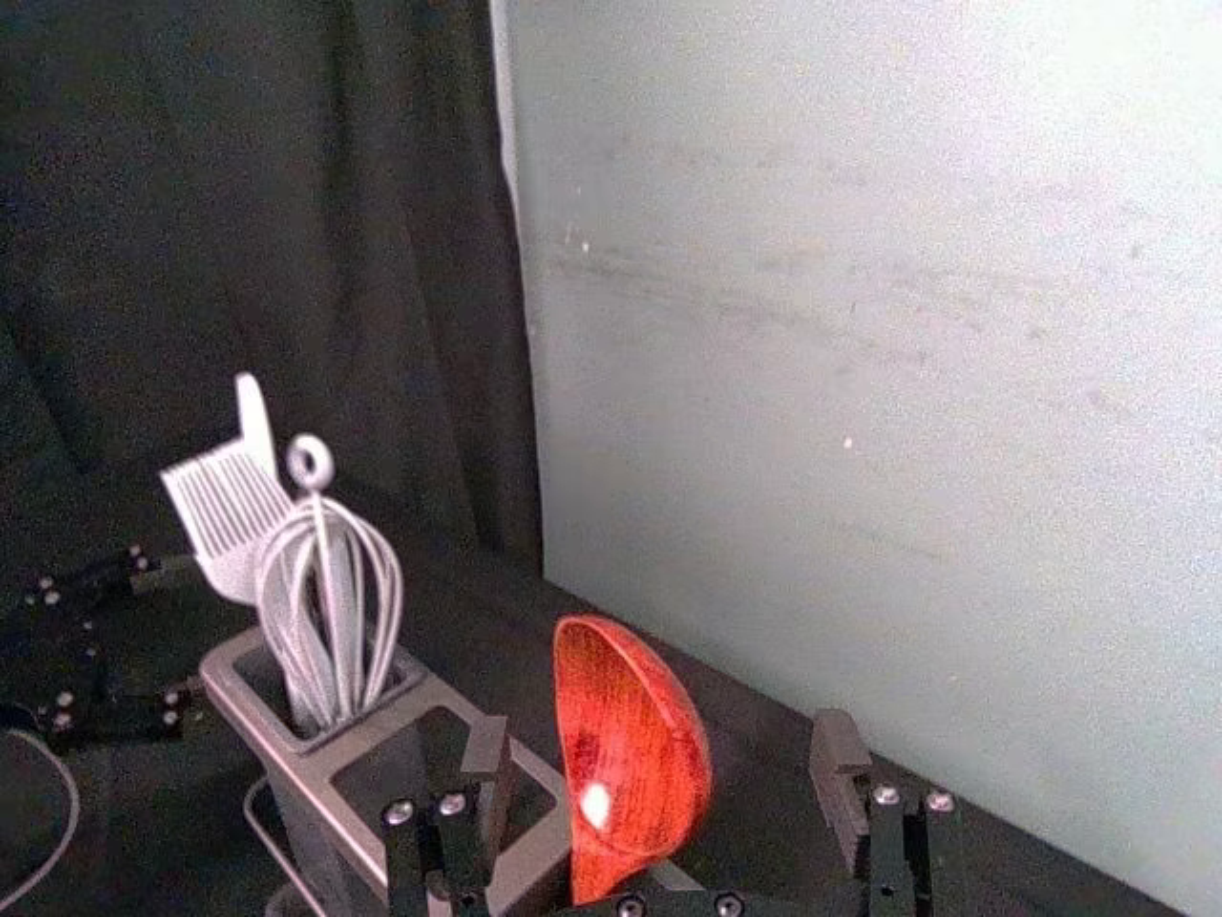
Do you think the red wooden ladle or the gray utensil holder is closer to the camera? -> red wooden ladle
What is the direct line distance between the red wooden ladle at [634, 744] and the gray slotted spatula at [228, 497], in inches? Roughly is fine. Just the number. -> 6
